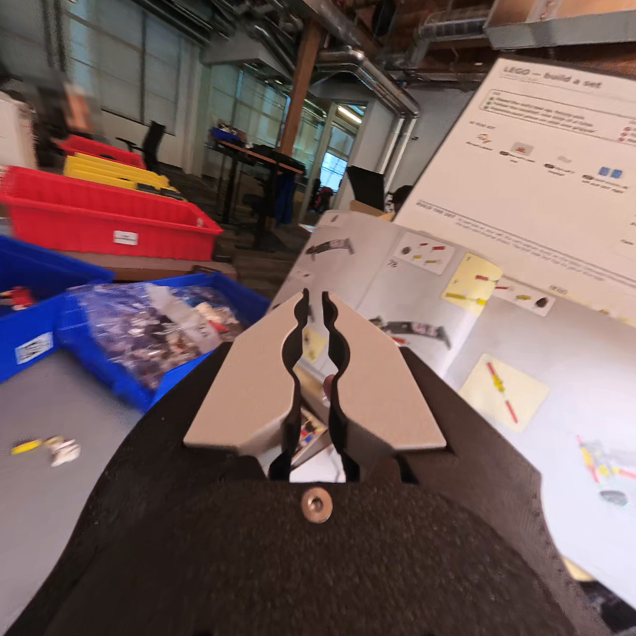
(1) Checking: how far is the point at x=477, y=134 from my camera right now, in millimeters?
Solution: It's about 303 millimeters away.
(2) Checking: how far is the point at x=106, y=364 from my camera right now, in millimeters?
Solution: It's about 364 millimeters away.
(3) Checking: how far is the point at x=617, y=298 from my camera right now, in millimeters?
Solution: It's about 233 millimeters away.
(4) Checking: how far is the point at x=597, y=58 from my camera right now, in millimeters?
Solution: It's about 2347 millimeters away.
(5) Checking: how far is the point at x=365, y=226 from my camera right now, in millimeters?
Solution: It's about 306 millimeters away.
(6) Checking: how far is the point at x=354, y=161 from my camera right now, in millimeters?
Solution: It's about 4749 millimeters away.
